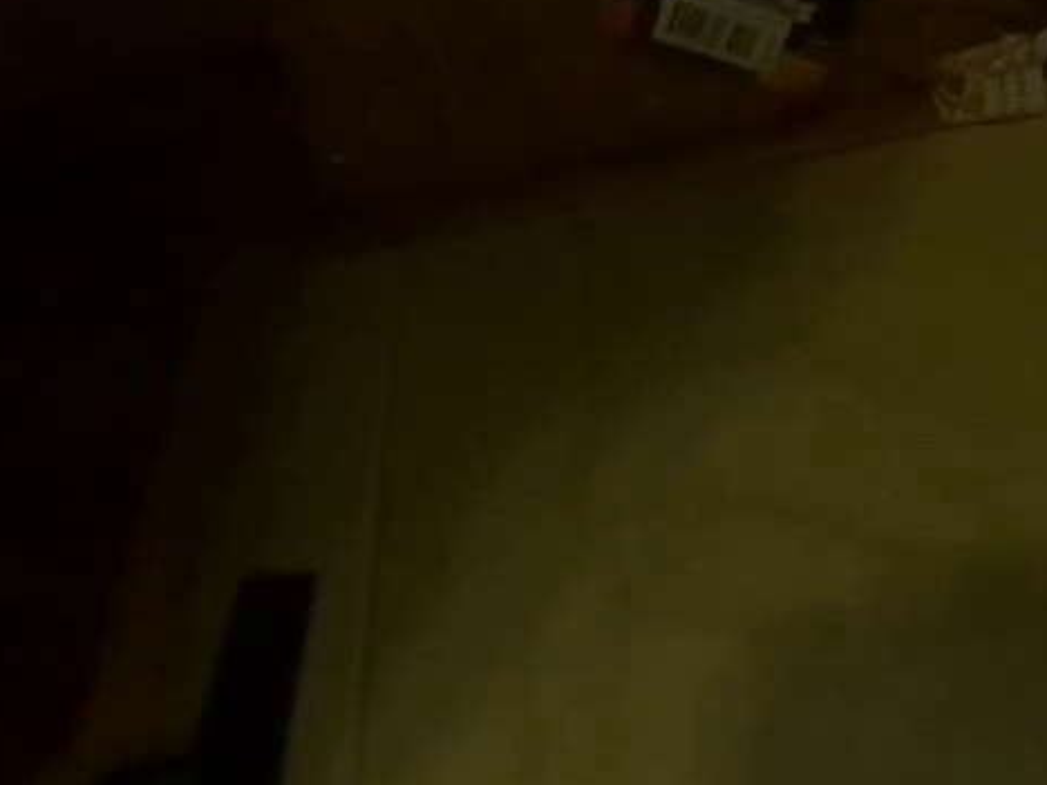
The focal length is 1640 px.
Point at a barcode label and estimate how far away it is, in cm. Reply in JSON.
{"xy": [714, 25], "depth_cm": 74.7}
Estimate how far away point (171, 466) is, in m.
0.49
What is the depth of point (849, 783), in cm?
44.8
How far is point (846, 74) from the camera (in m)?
0.76
